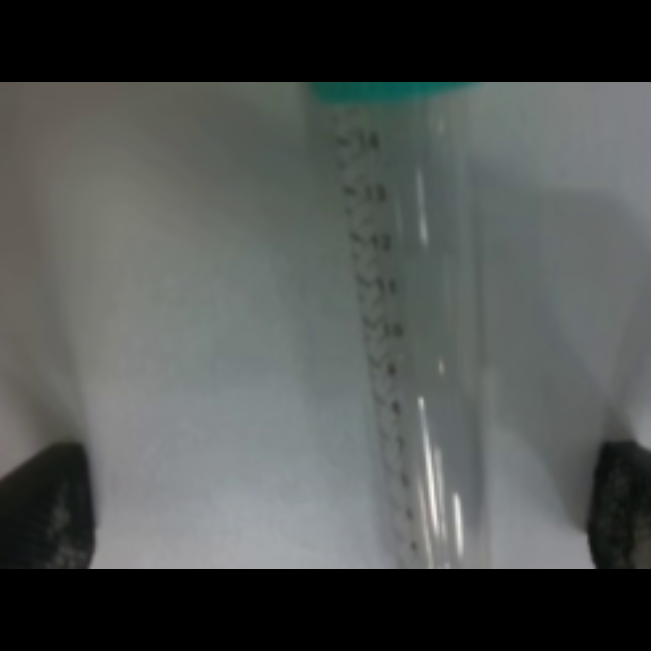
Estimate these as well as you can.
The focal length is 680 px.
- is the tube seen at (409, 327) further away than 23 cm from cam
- no
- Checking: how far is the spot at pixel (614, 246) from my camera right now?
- about 10.7 cm
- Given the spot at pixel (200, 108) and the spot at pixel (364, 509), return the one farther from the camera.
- the spot at pixel (364, 509)
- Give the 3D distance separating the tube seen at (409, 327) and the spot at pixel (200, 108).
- about 4.6 cm
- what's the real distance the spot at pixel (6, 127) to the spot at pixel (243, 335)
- about 4.6 cm
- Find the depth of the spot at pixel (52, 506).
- about 10.4 cm
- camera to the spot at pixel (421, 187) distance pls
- about 10.1 cm
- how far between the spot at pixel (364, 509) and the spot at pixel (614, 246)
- about 6.2 cm
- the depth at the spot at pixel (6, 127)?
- about 10.0 cm
